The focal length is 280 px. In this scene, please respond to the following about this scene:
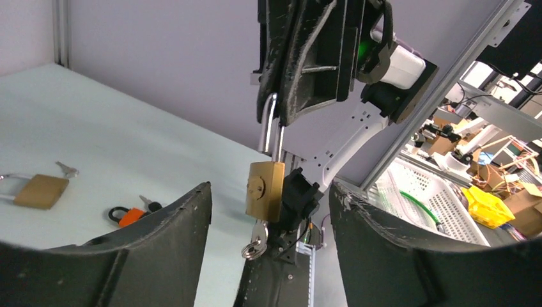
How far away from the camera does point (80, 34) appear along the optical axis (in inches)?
31.18

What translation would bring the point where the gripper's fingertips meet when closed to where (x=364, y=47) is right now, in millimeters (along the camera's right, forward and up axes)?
(97, 135, 130)

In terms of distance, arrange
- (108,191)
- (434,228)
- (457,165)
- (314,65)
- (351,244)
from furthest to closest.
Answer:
(457,165), (434,228), (108,191), (314,65), (351,244)

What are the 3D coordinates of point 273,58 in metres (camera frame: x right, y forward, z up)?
(0.000, 0.143, 0.050)

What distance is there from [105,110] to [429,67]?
74.8 centimetres

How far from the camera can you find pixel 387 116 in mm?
516

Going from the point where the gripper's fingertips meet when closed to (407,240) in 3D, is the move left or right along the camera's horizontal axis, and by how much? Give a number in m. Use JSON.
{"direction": "right", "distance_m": 0.036}

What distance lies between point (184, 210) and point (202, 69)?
2.496 feet

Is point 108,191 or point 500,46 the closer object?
point 108,191

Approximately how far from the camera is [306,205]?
542 millimetres

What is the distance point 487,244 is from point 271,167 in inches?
33.11

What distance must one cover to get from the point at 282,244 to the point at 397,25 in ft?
1.935

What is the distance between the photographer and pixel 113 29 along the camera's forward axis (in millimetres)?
773

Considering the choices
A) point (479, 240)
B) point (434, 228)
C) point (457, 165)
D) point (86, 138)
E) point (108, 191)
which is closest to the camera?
point (108, 191)

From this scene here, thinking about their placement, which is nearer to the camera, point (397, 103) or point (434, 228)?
point (397, 103)

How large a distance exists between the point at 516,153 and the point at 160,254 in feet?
17.369

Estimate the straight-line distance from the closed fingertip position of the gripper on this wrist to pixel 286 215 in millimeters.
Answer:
451

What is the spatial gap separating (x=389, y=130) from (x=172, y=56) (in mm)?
664

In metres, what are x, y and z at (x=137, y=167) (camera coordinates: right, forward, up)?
(-0.300, 0.607, -0.030)

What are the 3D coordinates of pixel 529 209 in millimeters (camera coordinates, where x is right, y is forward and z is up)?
(2778, 2951, -602)

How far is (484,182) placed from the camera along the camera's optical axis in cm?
355.5

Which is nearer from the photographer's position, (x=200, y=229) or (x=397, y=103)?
(x=200, y=229)

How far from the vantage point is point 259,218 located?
14.5 centimetres

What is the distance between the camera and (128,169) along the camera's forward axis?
593mm

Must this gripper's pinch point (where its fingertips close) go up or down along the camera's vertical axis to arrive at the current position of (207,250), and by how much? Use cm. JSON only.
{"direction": "down", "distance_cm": 16.2}

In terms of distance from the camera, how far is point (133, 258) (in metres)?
0.065

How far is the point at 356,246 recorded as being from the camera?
9.9 cm
